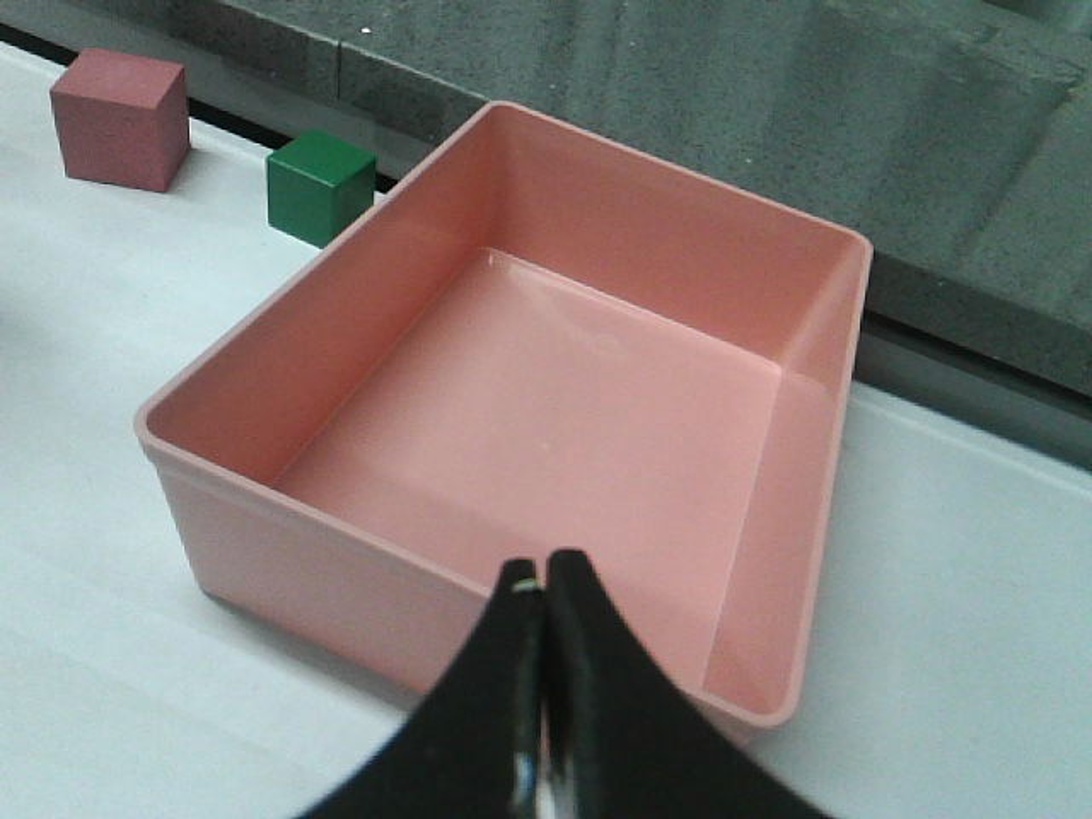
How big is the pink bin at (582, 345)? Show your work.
Real size ≈ 25.6 cm
Edges: (205, 354), (834, 457)
Apparent size = √((834 − 205)² + (457 − 354)²) = 637 px
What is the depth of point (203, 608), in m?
0.351
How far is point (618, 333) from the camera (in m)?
0.535
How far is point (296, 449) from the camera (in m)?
0.408
